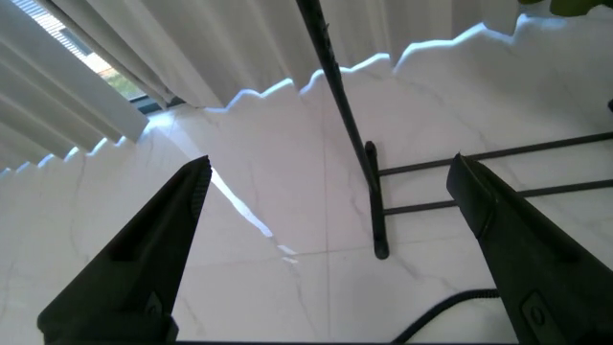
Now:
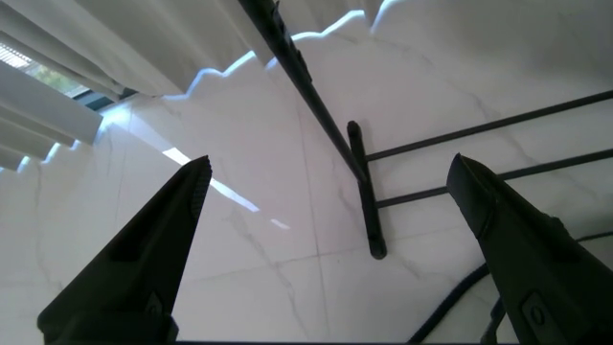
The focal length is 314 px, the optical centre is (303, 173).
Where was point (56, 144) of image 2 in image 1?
[104, 139]
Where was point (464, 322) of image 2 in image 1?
[453, 319]
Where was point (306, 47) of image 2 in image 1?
hidden
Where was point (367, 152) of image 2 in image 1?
[380, 168]
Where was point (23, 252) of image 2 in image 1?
[58, 229]
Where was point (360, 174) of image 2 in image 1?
[373, 184]
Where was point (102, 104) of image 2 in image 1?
[152, 110]
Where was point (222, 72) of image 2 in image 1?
[260, 93]
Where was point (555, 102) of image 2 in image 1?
[546, 140]
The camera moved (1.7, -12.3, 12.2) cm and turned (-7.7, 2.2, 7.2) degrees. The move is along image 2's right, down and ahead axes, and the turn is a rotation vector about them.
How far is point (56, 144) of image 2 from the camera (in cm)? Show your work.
In image 1: (104, 139)
Lens distortion: small
Without the rotation = (104, 139) rotated by (7.7, -2.2, -7.2) degrees = (77, 122)
Disparity in y = 122 - 144 = -22 px
Pixels from centre = 122 - 173 = -51 px
Depth = (focal length · move down - pixels from centre · move ahead) / disparity = (314 · (-12.3) - (-51) · 12.2) / (-22) = (-3862.2 - (-622.2)) / (-22) = -3240 / (-22) = 147.3 cm
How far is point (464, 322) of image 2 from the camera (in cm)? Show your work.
In image 1: (453, 319)
Lens distortion: small
Without the rotation = (453, 319) rotated by (7.7, -2.2, -7.2) degrees = (445, 251)
Disparity in y = 251 - 322 = -71 px
Pixels from centre = 251 - 173 = 78 px
Depth = (focal length · move down - pixels from centre · move ahead) / disparity = (314 · (-12.3) - 78 · 12.2) / (-71) = (-3862.2 - 951.6) / (-71) = -4813.8 / (-71) = 67.8 cm
